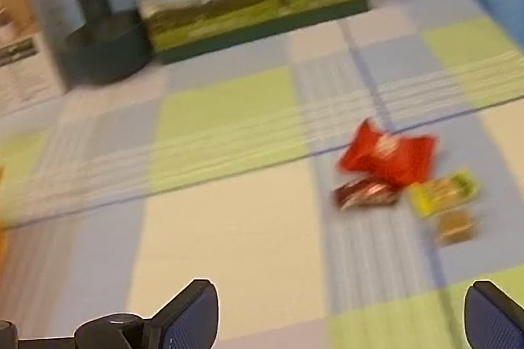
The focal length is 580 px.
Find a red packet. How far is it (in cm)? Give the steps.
Position in the image: (401, 160)
Edge pixels: (351, 144), (431, 165)
Size in the image = √((431 − 351)² + (165 − 144)²) = 83 px
Actual size ≈ 6.4 cm
Distance from the camera = focal length × actual size ÷ size in the image = 580 × 6.4 ÷ 83 = 44.7 cm
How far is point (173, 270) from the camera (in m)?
0.416
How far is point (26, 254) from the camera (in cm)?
46.1
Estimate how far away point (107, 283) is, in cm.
41.7
